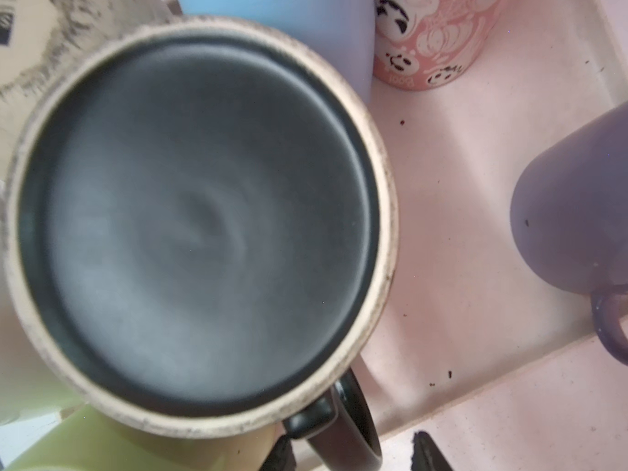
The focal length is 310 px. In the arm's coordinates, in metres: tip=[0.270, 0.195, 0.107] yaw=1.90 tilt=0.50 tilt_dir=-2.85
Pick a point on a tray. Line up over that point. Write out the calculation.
Tray: pixel (449, 239)
Where the gripper would land: (344, 445)
Gap right in the image ≈ 0.067 m
Gap up in the image ≈ 0.073 m
Image right, in the arm's axes = (cos(yaw), sin(yaw)) = (cos(1.90), sin(1.90)) = (-0.323, 0.946)
Image up, in the arm's axes = (-sin(yaw), cos(yaw)) = (-0.946, -0.323)
Move = gap right × image right + gap up × image up = 0.067 × (-0.323, 0.946) + 0.073 × (-0.946, -0.323) = (-0.091, 0.040) m
Target = tip + move = (0.270, 0.195) + (-0.091, 0.040) = (0.179, 0.235) m
Length of the move = √((-0.091)² + 0.040²) = 0.099 m
Already lined up (within 0.02 m)? 0.099 ≥ 0.02, so no
